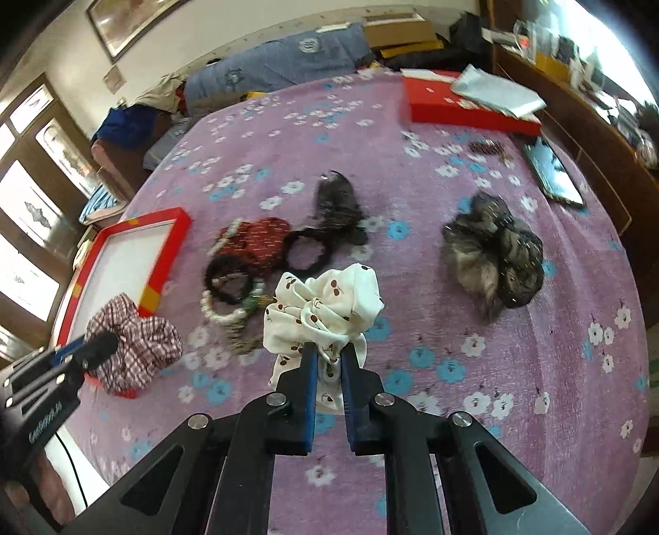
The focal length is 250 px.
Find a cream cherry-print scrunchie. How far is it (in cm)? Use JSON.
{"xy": [328, 311], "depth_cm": 12.0}
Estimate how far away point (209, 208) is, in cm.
32.5
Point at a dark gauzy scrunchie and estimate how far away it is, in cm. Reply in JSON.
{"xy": [495, 251], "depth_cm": 16.1}
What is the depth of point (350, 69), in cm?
105.3
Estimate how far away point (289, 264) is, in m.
0.24
